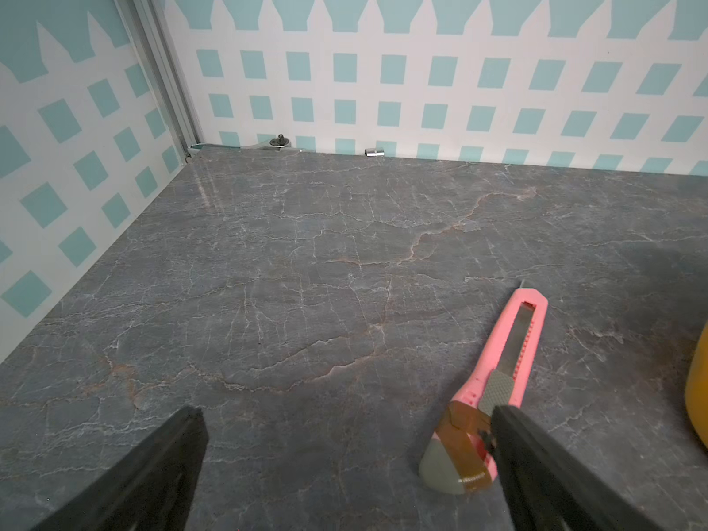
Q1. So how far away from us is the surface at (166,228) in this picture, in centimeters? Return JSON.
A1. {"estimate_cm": 29.9}

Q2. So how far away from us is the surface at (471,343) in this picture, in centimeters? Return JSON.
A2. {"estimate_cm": 21.8}

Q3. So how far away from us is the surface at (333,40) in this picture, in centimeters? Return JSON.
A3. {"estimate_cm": 35.3}

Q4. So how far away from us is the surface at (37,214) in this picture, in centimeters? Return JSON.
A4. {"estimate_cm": 25.9}

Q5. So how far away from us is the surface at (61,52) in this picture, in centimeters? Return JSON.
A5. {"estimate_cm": 26.5}

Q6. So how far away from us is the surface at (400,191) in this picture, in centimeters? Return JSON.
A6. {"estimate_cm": 34.6}

